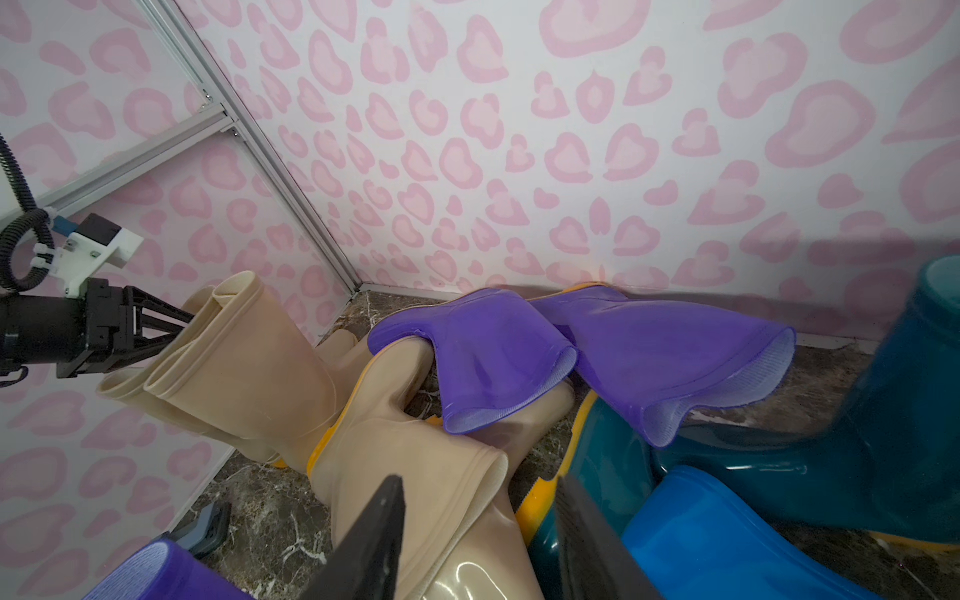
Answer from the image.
Q: How far do I shift left or right to line up with the beige boot seen at (x=378, y=442)? I need it in mm.
A: left by 115 mm
Q: Say how far the tool tip is from the toppled purple rain boot seen at (x=504, y=357). I need it in mm.
A: ~329 mm
Q: Ignoring left-right and up-down, how far ahead of the fingers along the gripper's axis is the beige boot seen at (x=378, y=442)? I need it in mm.
A: ~214 mm
